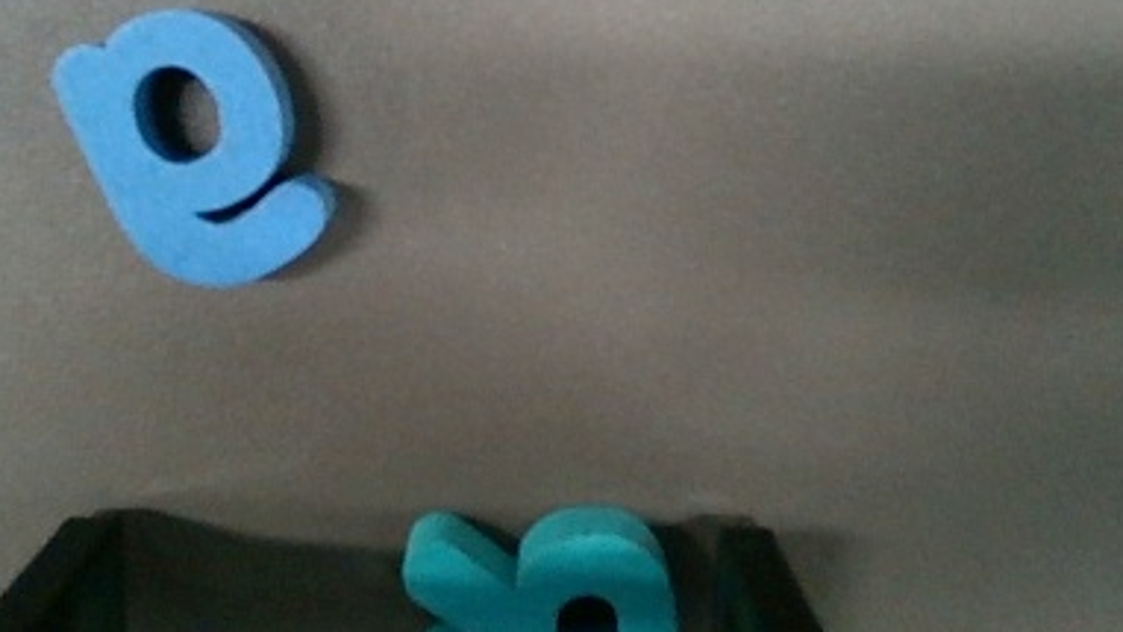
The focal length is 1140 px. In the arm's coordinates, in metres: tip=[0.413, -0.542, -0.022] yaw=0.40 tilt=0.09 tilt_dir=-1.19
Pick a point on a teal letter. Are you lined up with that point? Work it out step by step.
Teal letter: at (551, 615)
Going straight down, the gripper lands at: (419, 593)
Error right in the picture: about 0.018 m
Error up in the picture: about 0.011 m
Picture right, in the arm's axes = (cos(yaw), sin(yaw)) = (cos(0.40), sin(0.40)) = (0.921, 0.389)
Picture up, in the arm's axes = (-sin(yaw), cos(yaw)) = (-0.389, 0.921)
Move = error right * picture right + error up * picture up = 0.018 * (0.921, 0.389) + 0.011 * (-0.389, 0.921) = (0.012, 0.017) m
New position = tip + move = (0.413, -0.542) + (0.012, 0.017) = (0.425, -0.525) m
Length of the move = sqrt(0.012^2 + 0.017^2) = 0.021 m
Lined up (within 0.02 m)? 0.021 >= 0.02, so no
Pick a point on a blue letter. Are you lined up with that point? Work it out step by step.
Blue letter: at (195, 142)
Going straight down, the gripper lands at: (419, 593)
Error right in the picture: about -0.024 m
Error up in the picture: about 0.070 m
Picture right, in the arm's axes = (cos(yaw), sin(yaw)) = (cos(0.40), sin(0.40)) = (0.921, 0.389)
Picture up, in the arm's axes = (-sin(yaw), cos(yaw)) = (-0.389, 0.921)
Move = error right * picture right + error up * picture up = -0.024 * (0.921, 0.389) + 0.070 * (-0.389, 0.921) = (-0.049, 0.055) m
New position = tip + move = (0.413, -0.542) + (-0.049, 0.055) = (0.364, -0.487) m
Length of the move = sqrt((-0.049)^2 + 0.055^2) = 0.074 m
Lined up (within 0.02 m)? 0.074 >= 0.02, so no
